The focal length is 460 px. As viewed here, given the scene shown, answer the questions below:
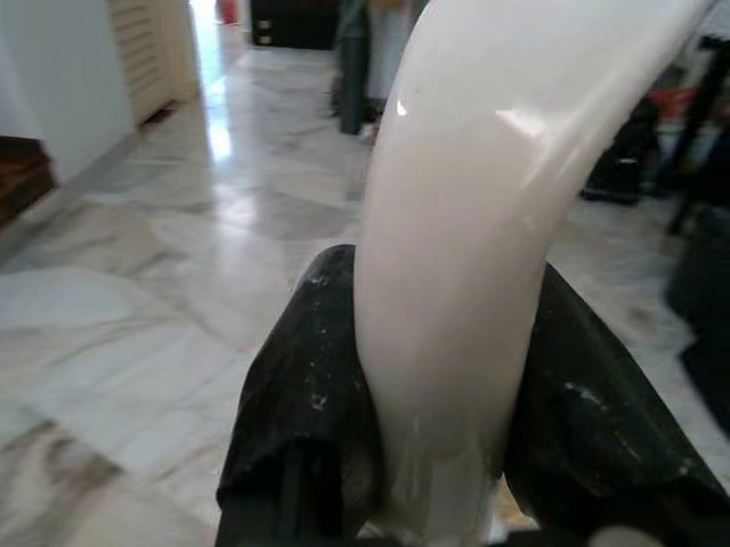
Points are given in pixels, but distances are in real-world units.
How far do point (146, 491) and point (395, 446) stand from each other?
95.6cm

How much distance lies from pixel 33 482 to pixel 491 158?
1.07 metres

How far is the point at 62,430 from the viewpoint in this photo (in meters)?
0.92

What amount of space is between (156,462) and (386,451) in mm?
973

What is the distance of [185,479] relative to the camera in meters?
0.87

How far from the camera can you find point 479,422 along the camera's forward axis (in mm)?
62

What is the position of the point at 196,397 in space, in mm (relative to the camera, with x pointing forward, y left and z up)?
(997, 357, -274)

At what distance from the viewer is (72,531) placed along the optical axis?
31.54 inches

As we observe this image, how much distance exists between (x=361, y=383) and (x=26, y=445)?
3.614ft

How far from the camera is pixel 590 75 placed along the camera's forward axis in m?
0.08

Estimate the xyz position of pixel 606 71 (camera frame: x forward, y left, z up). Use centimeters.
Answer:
(7.6, -4.0, 3.3)

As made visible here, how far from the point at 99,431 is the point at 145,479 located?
150mm

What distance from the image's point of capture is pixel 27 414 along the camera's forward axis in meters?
0.94

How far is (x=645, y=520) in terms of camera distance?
83 mm

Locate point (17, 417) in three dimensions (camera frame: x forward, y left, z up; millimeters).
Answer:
(935, 695, -297)

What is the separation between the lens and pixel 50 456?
2.893 ft

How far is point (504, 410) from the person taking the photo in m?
0.06
